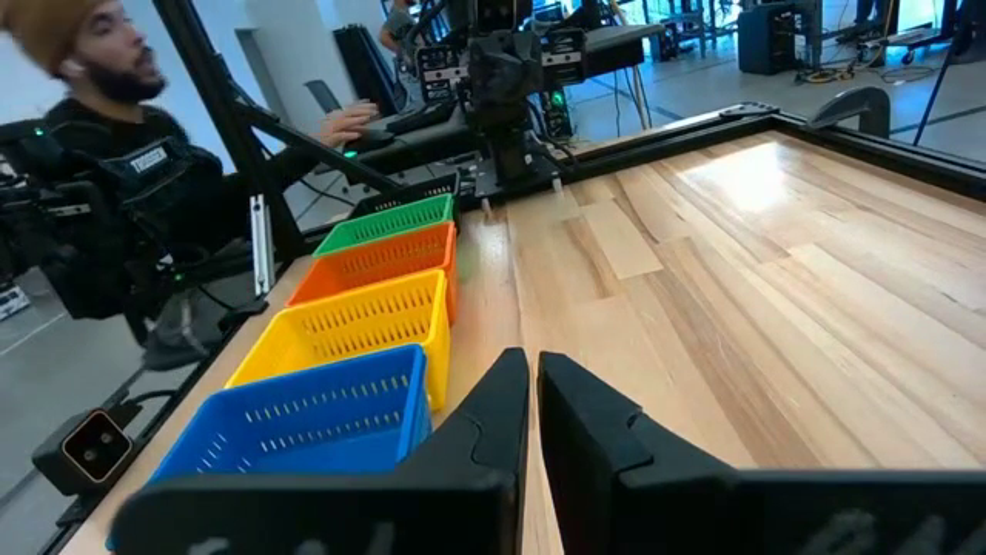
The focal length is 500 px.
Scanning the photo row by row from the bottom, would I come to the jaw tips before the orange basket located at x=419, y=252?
Yes.
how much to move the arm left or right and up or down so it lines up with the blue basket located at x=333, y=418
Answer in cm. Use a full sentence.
Move 11.4 cm left and 14.6 cm down to align with the blue basket located at x=333, y=418.
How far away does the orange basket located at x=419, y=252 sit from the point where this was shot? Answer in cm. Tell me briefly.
Approximately 52.7 cm.
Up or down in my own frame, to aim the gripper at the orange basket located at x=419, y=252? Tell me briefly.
You'd move down.
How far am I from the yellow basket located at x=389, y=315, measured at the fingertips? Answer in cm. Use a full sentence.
The fingertips are 33.0 cm from the yellow basket located at x=389, y=315.
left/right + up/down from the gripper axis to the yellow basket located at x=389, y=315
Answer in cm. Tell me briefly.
Move the gripper 9.7 cm left and 12.1 cm down.
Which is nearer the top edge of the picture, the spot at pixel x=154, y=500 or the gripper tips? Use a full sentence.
The gripper tips are closer to the top edge than the spot at pixel x=154, y=500.
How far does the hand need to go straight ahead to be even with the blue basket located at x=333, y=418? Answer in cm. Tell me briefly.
Approximately 18.0 cm.
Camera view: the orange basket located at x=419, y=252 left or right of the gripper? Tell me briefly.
Hmm, left.
